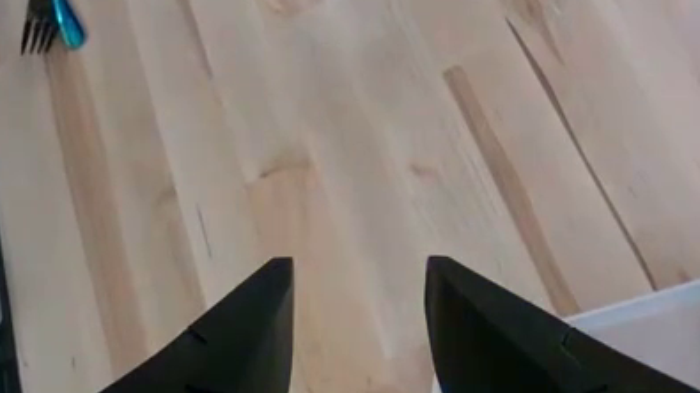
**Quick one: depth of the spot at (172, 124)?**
37.1 cm

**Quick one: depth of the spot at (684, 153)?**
28.4 cm

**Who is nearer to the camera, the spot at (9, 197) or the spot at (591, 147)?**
The spot at (591, 147)

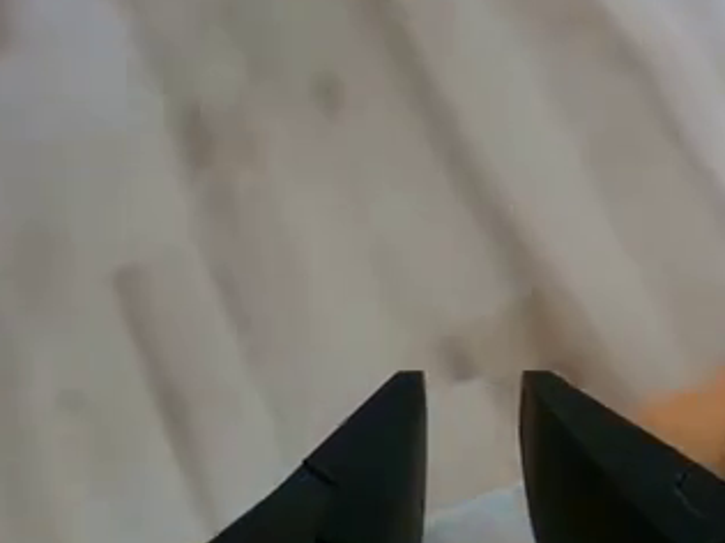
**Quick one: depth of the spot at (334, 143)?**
35.8 cm

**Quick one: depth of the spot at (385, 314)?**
33.4 cm

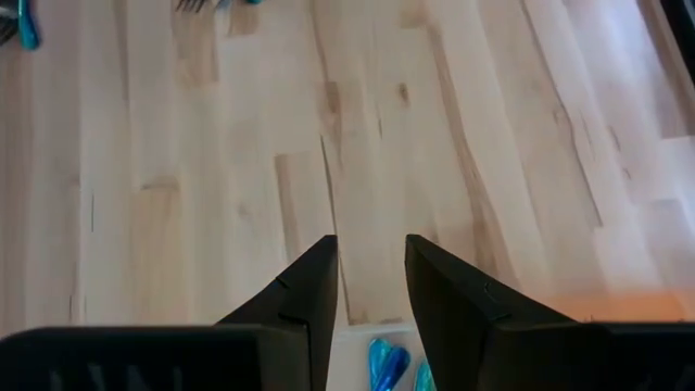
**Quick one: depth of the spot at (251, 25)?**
35.1 cm

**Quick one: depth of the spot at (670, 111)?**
32.9 cm

